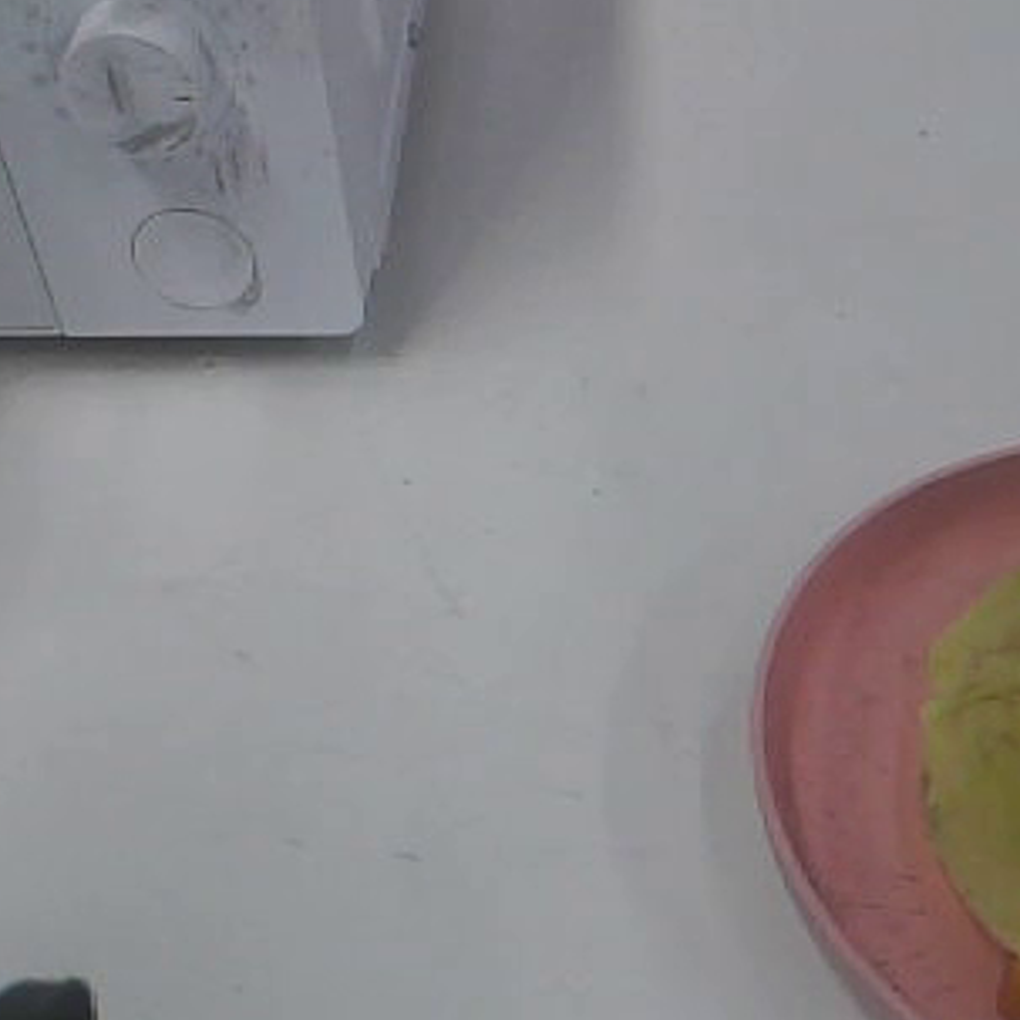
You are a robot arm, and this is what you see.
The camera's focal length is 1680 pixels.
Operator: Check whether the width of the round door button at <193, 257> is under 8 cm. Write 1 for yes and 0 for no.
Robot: 1
